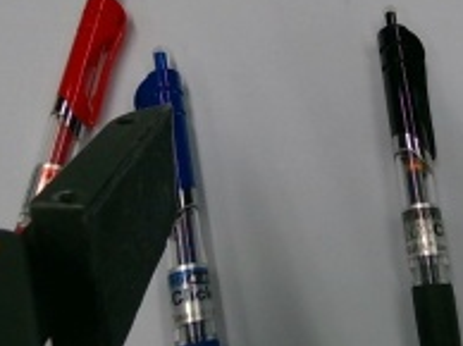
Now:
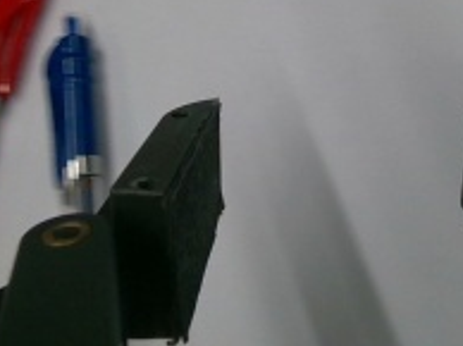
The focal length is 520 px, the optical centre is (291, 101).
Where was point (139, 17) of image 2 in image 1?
[222, 57]
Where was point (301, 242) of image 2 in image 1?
[397, 278]
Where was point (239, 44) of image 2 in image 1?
[323, 87]
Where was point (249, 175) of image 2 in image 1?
[342, 212]
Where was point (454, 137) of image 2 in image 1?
out of view
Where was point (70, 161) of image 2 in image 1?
hidden
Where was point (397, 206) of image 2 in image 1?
out of view
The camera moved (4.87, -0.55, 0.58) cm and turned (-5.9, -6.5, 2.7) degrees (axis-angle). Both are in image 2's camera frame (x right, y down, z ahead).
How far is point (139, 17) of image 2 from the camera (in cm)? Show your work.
Match in image 1: (222, 57)
Lens distortion: small
Corrected for the turn = (222, 57) rotated by (5.9, 6.5, -2.7) degrees = (278, 5)
Parallax in x = 278 - 139 = 139 px
Pixels from centre = 278 - 291 = -13 px
Depth = (focal length · move right - pixels from centre · move ahead) / parallax = (520 · 4.87 - (-13) · 0.58) / 139 = (2532.4 - (-7.54)) / 139 = 2539.94 / 139 = 18.3 cm
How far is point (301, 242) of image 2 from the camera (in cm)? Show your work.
Match in image 1: (397, 278)
Lens distortion: small
Corrected for the turn = (397, 278) rotated by (5.9, 6.5, -2.7) degrees = (463, 218)
Parallax in x = 463 - 301 = 162 px
Pixels from centre = 463 - 291 = 172 px
Depth = (focal length · move right - pixels from centre · move ahead) / parallax = (520 · 4.87 - 172 · 0.58) / 162 = (2532.4 - 99.76) / 162 = 2432.64 / 162 = 15.0 cm
